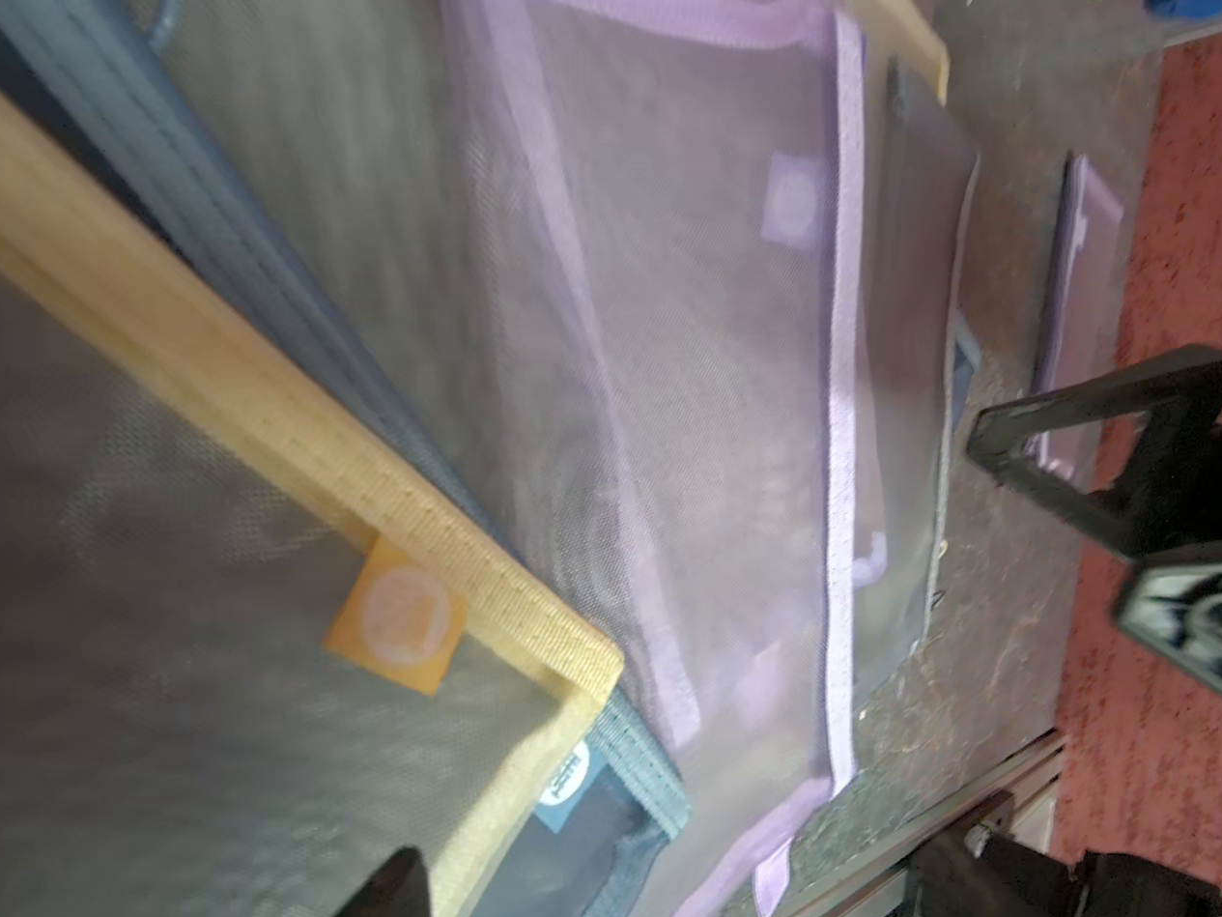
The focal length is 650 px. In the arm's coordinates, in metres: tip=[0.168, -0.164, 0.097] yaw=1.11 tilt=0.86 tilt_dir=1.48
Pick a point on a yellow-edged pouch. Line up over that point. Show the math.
Yellow-edged pouch: pixel (58, 634)
Spot straight below the gripper: (503, 750)
Offset right in the picture ≈ -0.058 m
Offset up in the picture ≈ 0.036 m
Picture right, in the arm's axes = (cos(yaw), sin(yaw)) = (cos(1.11), sin(1.11)) = (0.445, 0.896)
Picture up, in the arm's axes = (-sin(yaw), cos(yaw)) = (-0.896, 0.445)
Move = offset right * picture right + offset up * picture up = -0.058 * (0.445, 0.896) + 0.036 * (-0.896, 0.445) = (-0.058, -0.036) m
Goal = tip + move = (0.168, -0.164) + (-0.058, -0.036) = (0.110, -0.200) m
Distance to move = sqrt((-0.058)^2 + (-0.036)^2) = 0.068 m
Lined up before the move (within 0.02 m)? 0.068 >= 0.02, so no
